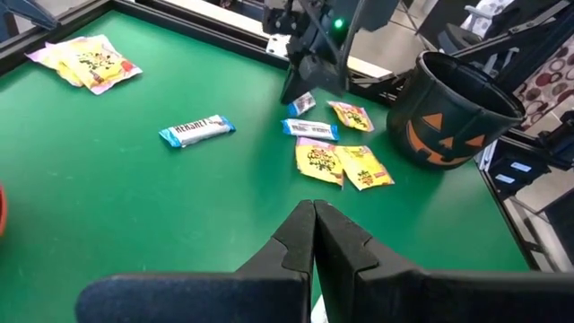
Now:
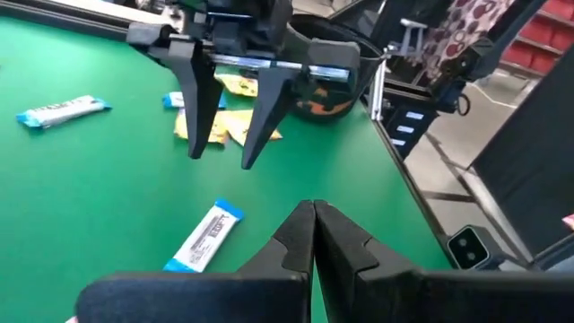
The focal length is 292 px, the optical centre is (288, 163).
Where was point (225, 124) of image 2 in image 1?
[342, 162]
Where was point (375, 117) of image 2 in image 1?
[483, 167]
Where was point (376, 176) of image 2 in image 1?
[491, 243]
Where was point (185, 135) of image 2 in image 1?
[305, 171]
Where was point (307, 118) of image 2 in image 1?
[420, 165]
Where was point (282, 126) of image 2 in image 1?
[394, 171]
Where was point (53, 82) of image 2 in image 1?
[184, 96]
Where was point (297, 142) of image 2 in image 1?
[408, 190]
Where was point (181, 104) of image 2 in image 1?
[298, 133]
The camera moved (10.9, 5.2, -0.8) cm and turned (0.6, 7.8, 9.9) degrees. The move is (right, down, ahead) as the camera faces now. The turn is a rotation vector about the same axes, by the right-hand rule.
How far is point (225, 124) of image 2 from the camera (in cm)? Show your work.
Match in image 1: (342, 162)
Lens distortion: small
Without the rotation = (342, 162) rotated by (-0.6, -7.8, -9.9) degrees = (301, 159)
Shift in x = 301 - 225 = 76 px
Pixels from centre = 301 - 288 = 13 px
Depth = (focal length * move right - pixels from centre * move ahead) / shift = (292 * 10.9 - 13 * (-0.8)) / 76 = (3182.8 - (-10.4)) / 76 = 3193.2 / 76 = 42.0 cm
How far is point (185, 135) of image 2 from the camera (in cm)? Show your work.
Match in image 1: (305, 171)
Lens distortion: small
Without the rotation = (305, 171) rotated by (-0.6, -7.8, -9.9) degrees = (267, 174)
Shift in x = 267 - 185 = 82 px
Pixels from centre = 267 - 288 = -21 px
Depth = (focal length * move right - pixels from centre * move ahead) / shift = (292 * 10.9 - (-21) * (-0.8)) / 82 = (3182.8 - 16.8) / 82 = 3166 / 82 = 38.6 cm
